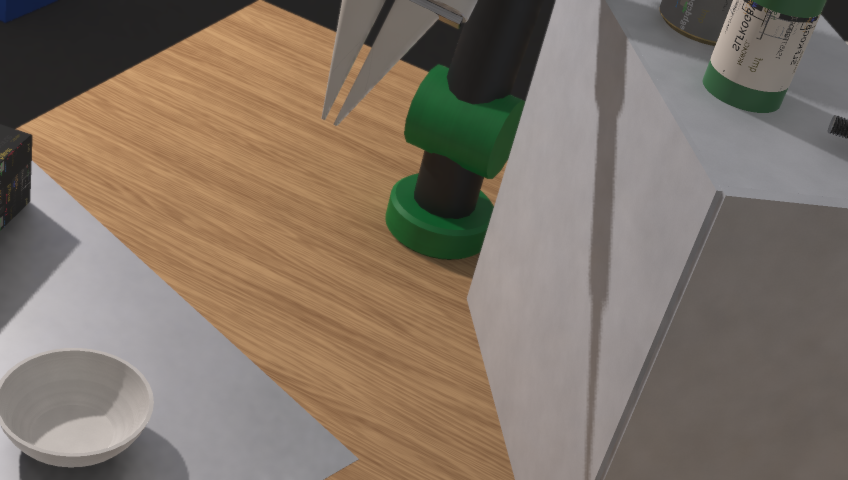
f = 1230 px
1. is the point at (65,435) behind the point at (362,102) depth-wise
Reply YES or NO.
NO.
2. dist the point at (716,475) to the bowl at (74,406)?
18 inches.
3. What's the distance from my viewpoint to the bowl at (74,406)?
35 inches.
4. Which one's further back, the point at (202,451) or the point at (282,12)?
The point at (282,12).
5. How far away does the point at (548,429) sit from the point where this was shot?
35 inches.
